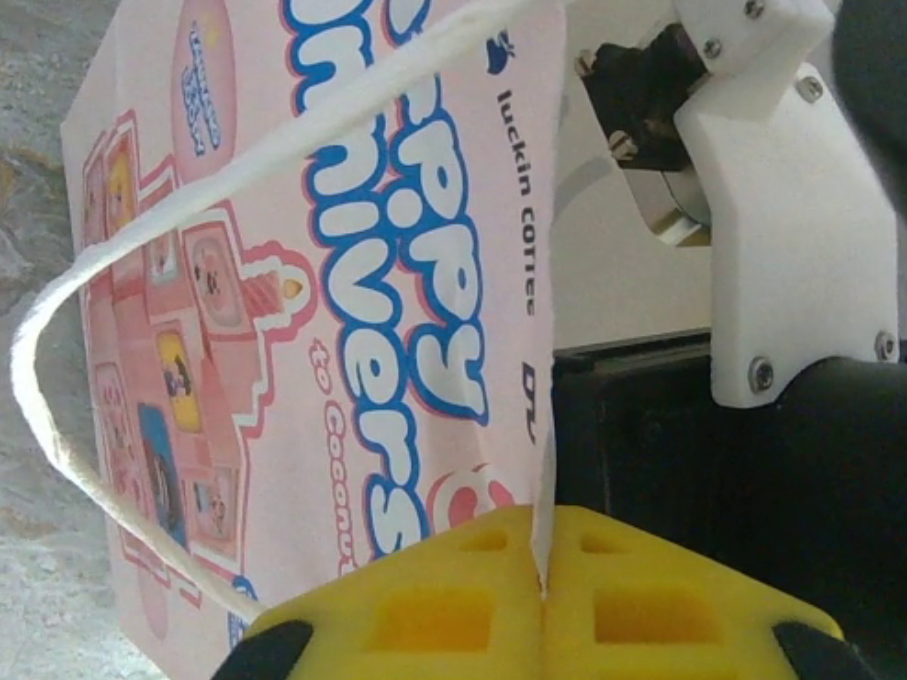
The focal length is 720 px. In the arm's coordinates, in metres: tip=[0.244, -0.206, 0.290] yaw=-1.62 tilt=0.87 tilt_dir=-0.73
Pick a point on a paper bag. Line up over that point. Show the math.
Paper bag: pixel (320, 361)
Where the gripper would land: (449, 527)
Error right in the picture ≈ -0.012 m
Error up in the picture ≈ 0.026 m
Picture right, in the arm's axes = (cos(yaw), sin(yaw)) = (cos(-1.62), sin(-1.62)) = (-0.049, -0.999)
Picture up, in the arm's axes = (-sin(yaw), cos(yaw)) = (0.999, -0.049)
Move = error right · picture right + error up · picture up = -0.012 · (-0.049, -0.999) + 0.026 · (0.999, -0.049) = (0.027, 0.011) m
Goal = tip + move = (0.244, -0.206) + (0.027, 0.011) = (0.271, -0.195) m
Distance to move = √(0.027² + 0.011²) = 0.029 m
Lined up before moving (within 0.02 m)? 0.029 ≥ 0.02, so no
